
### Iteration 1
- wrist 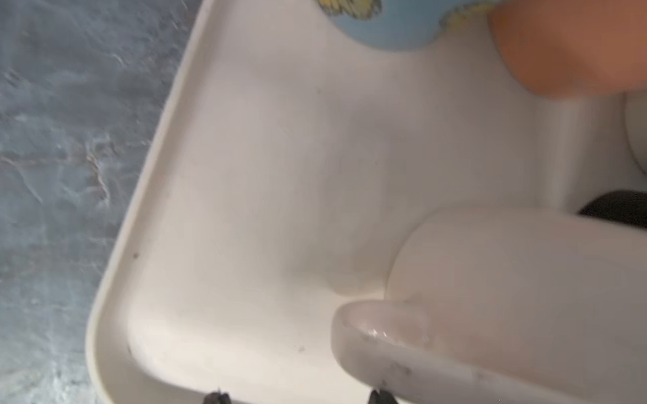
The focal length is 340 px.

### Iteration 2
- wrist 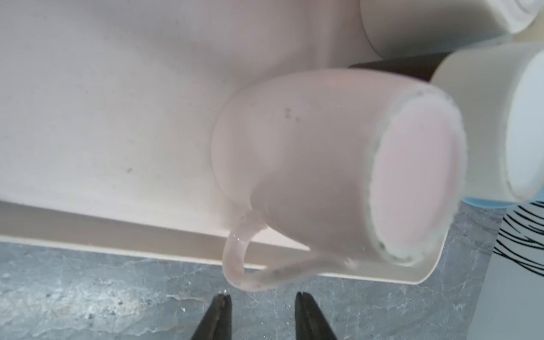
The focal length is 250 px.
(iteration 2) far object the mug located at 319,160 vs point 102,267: Point 102,267
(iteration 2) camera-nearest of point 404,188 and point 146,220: Point 404,188
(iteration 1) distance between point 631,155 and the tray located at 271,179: 184 mm
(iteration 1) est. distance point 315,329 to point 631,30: 142 mm
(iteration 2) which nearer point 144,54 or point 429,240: Point 429,240
